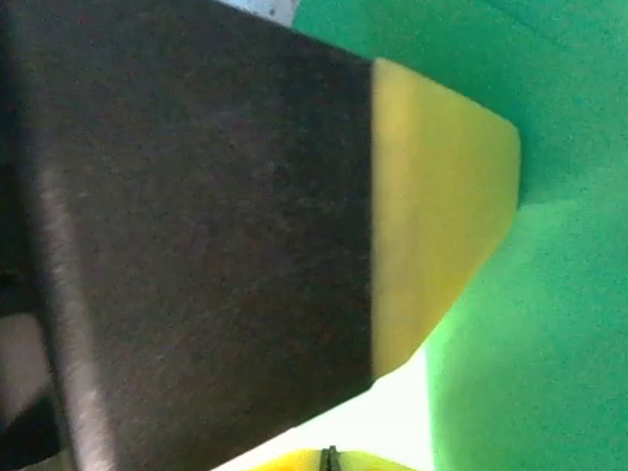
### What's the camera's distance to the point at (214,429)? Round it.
around 6 centimeters

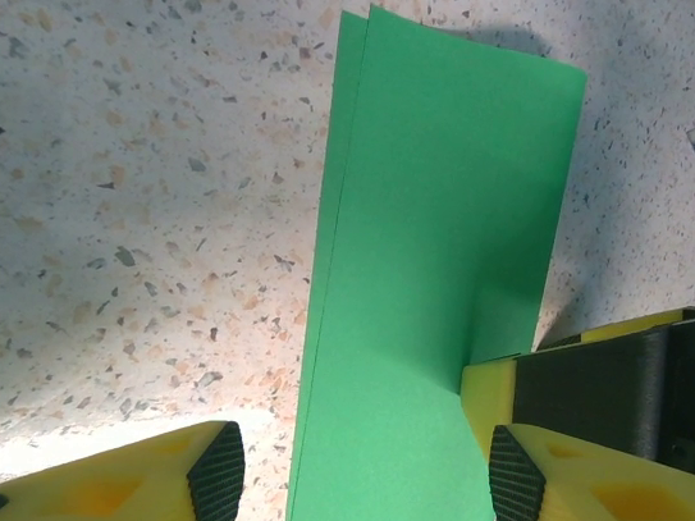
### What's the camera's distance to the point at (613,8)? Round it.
around 20 centimeters

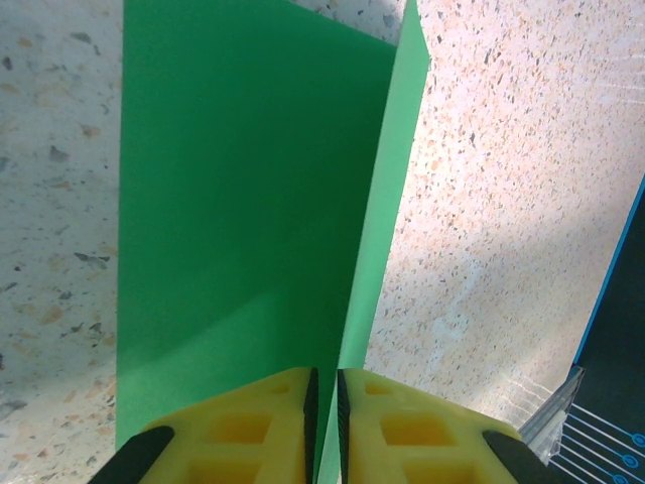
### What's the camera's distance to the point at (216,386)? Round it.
around 12 centimeters

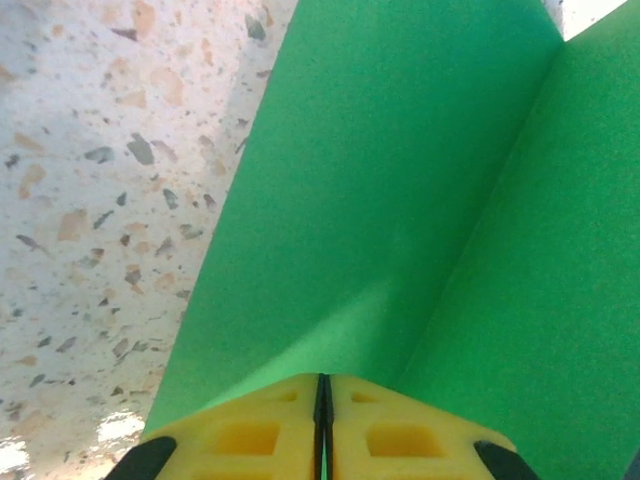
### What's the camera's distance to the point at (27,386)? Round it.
around 7 centimeters

